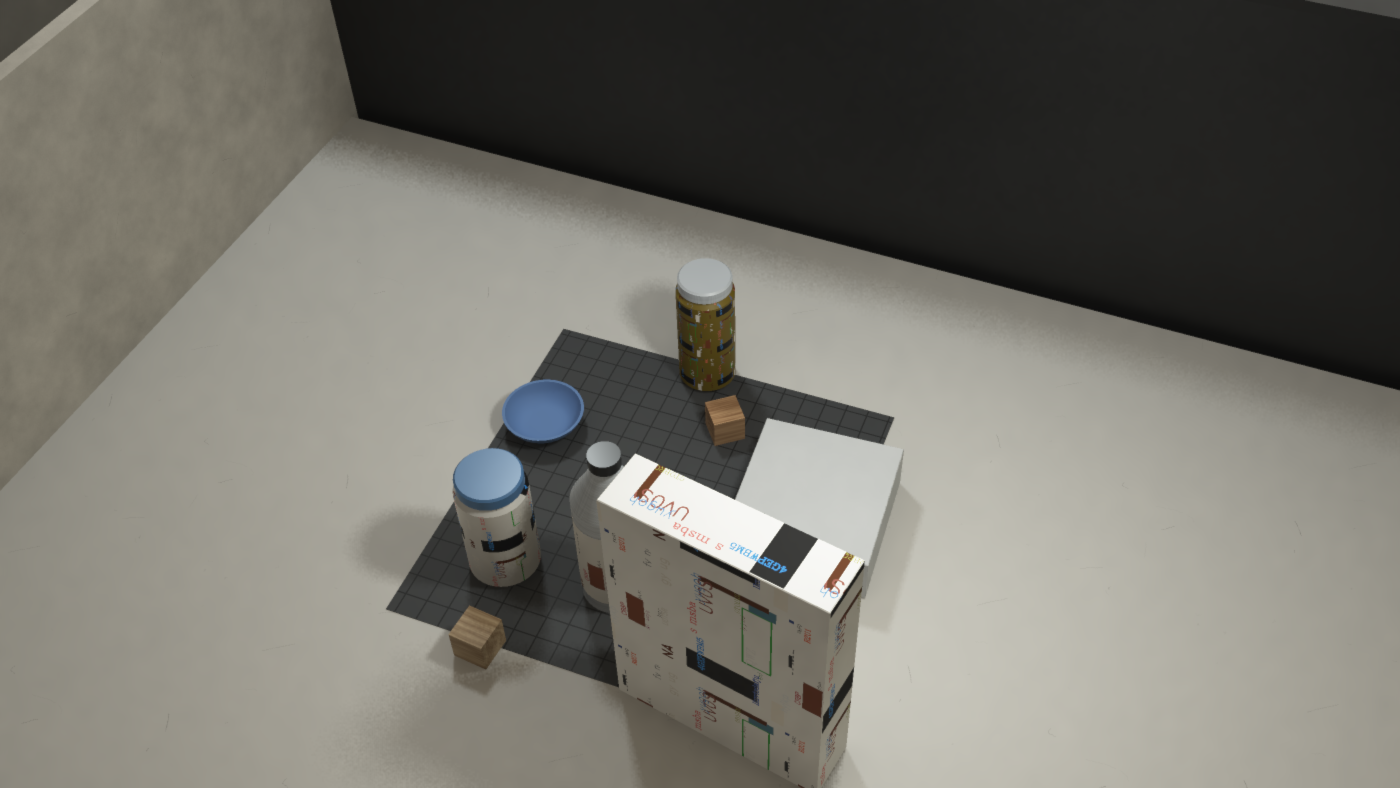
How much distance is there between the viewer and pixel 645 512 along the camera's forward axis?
1.132 metres

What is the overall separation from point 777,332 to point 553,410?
270 mm

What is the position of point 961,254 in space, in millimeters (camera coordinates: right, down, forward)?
(302, -161, 1703)

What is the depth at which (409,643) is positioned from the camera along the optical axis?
4.559 feet

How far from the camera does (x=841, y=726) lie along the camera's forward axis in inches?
49.32

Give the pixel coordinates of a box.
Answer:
(731, 620)

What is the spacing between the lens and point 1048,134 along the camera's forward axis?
154.0 centimetres

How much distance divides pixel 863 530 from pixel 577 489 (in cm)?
28.0

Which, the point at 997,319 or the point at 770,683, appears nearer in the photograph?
the point at 770,683

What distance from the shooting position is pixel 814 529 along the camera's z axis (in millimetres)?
1400

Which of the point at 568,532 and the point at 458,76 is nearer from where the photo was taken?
the point at 568,532

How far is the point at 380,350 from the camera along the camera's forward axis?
165.1 cm

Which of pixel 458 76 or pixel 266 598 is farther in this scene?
pixel 458 76

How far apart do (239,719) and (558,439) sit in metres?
0.415

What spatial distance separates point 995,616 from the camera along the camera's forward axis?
1394 millimetres

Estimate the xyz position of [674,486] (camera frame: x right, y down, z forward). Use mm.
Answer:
(-20, 72, 1149)

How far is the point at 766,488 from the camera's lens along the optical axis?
143.5cm

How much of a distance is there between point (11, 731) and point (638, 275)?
807 mm

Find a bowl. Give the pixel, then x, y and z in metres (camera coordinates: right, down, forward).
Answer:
(543, 411), at (-0.167, 0.019, 1.576)
